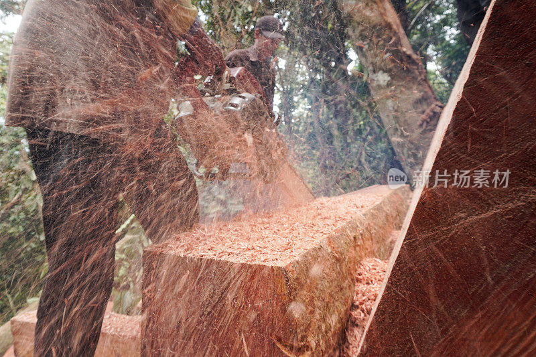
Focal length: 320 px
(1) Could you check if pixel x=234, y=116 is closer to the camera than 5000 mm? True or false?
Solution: true
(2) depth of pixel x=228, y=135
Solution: 199.8 cm
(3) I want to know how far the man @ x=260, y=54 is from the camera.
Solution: 241.3 cm
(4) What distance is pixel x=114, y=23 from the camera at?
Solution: 151.3 cm
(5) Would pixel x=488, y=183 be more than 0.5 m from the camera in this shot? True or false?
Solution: true
